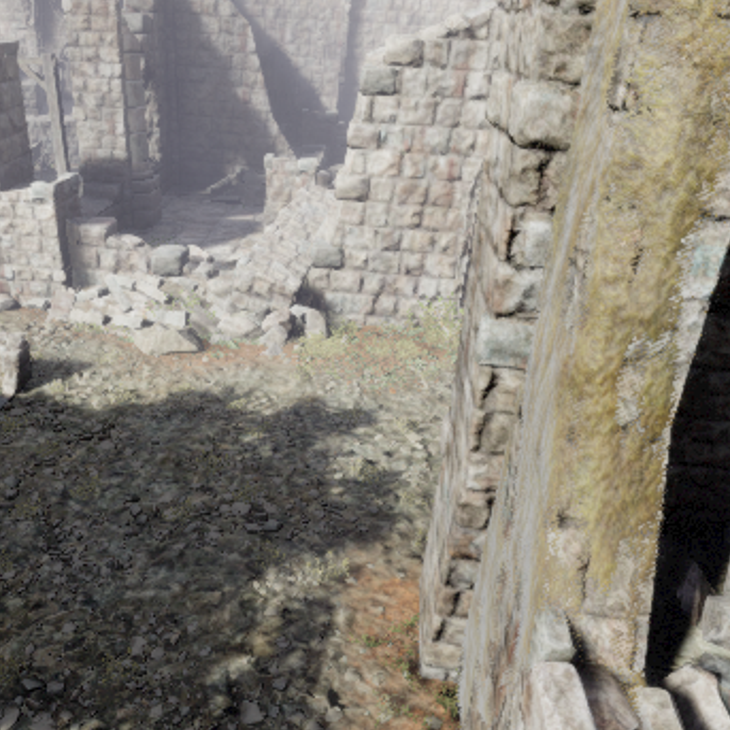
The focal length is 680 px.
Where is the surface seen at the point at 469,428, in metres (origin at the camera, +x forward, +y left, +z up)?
(5.30, -0.77, -0.51)

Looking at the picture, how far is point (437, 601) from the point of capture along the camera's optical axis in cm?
596

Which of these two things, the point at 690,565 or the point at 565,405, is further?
the point at 690,565

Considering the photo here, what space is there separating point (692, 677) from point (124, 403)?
9.03 metres

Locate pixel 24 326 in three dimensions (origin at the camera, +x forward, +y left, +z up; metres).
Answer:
(13.55, 7.08, 0.77)

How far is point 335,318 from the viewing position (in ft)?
48.4

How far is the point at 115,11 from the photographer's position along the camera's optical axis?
1648cm

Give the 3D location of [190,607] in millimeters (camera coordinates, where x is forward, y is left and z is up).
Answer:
(6807, 1848, -2566)

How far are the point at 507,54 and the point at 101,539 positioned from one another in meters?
6.41

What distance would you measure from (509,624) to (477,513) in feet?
3.42

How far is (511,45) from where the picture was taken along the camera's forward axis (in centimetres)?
497

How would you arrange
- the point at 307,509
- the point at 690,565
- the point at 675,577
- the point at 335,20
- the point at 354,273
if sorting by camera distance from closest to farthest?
the point at 690,565 → the point at 675,577 → the point at 307,509 → the point at 354,273 → the point at 335,20

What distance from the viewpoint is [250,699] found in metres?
5.86

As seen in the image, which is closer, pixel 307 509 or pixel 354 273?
pixel 307 509

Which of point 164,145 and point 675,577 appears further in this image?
point 164,145

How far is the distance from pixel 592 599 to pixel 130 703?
4.15 meters

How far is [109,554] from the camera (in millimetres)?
7432

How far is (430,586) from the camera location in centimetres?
641

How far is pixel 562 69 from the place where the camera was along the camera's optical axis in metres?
4.24

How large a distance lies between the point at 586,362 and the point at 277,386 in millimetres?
8467

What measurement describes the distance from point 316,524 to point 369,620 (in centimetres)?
169

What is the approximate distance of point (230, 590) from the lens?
7.11 m

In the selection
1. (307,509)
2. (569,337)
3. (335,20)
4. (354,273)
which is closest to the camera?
(569,337)
